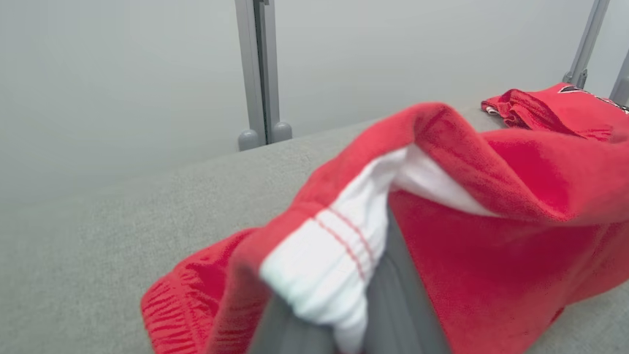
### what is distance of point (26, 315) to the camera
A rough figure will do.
Approx. 246 mm.

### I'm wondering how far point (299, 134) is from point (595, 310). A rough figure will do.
Approx. 619 mm.

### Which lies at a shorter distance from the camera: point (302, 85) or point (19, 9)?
Point (19, 9).

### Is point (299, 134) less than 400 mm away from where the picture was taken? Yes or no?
No.

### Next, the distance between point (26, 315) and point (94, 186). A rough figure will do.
Approx. 441 mm.

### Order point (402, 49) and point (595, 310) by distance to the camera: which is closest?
Point (595, 310).

